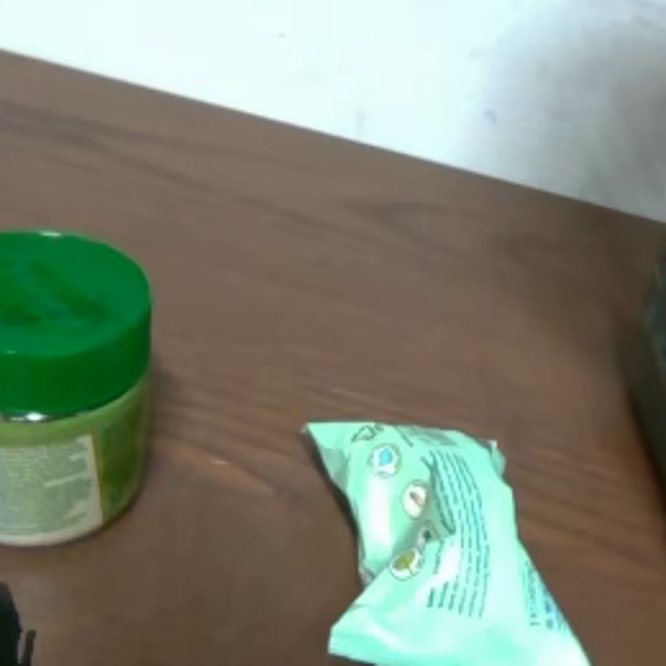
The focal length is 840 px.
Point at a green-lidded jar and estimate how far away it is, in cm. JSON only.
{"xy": [37, 295], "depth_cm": 24.4}
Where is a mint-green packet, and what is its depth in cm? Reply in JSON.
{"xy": [452, 618], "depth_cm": 24.0}
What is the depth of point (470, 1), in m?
0.55
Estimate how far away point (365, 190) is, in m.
0.54
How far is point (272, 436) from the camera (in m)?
0.34
